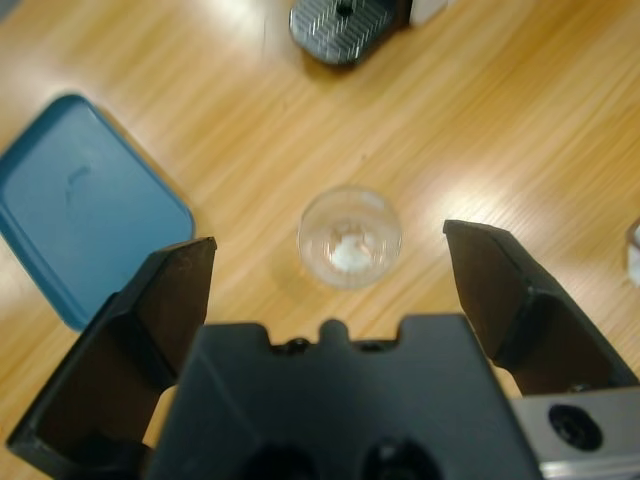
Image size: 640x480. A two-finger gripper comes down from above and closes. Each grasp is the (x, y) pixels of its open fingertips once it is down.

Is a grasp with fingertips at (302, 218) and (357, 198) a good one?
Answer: No

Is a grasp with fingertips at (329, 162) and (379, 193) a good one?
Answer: No

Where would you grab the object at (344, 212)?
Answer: [[316, 193], [342, 224]]

